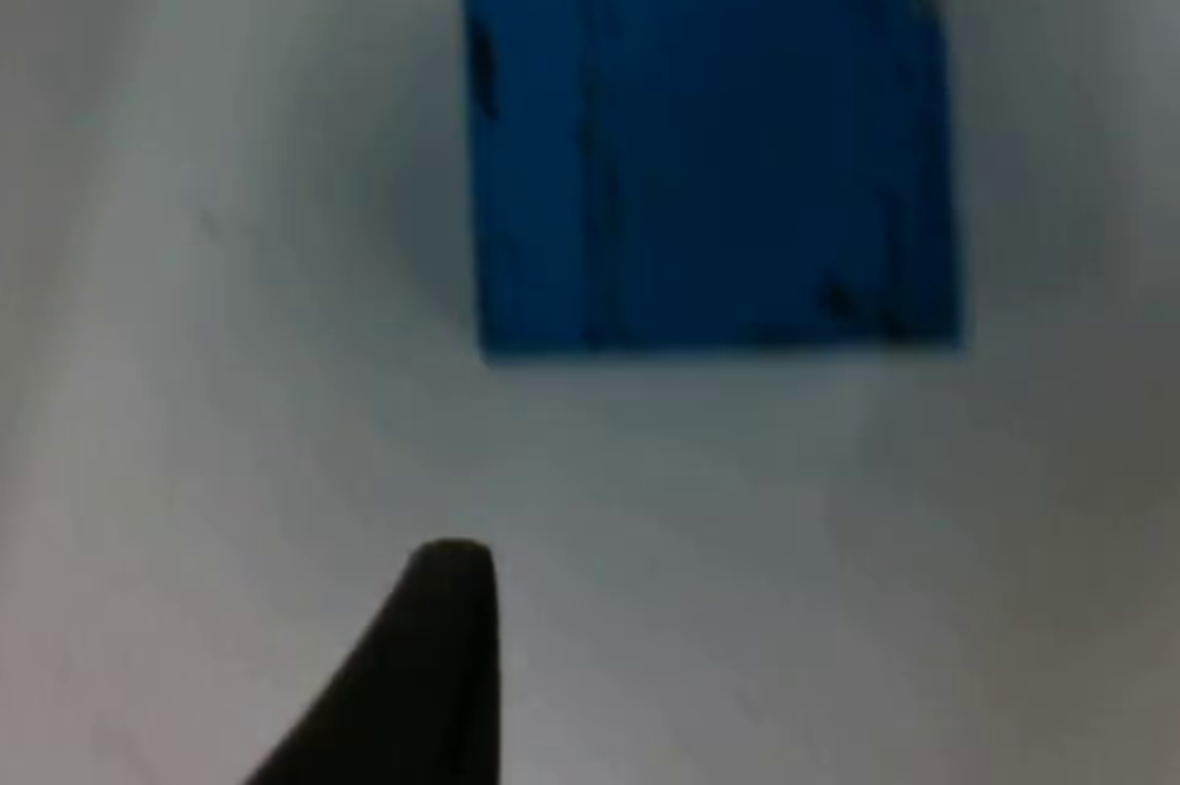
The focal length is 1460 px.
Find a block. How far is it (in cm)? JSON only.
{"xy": [709, 102], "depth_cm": 15.6}
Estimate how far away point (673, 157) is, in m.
0.156
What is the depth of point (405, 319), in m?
0.196
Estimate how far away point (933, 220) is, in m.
0.156
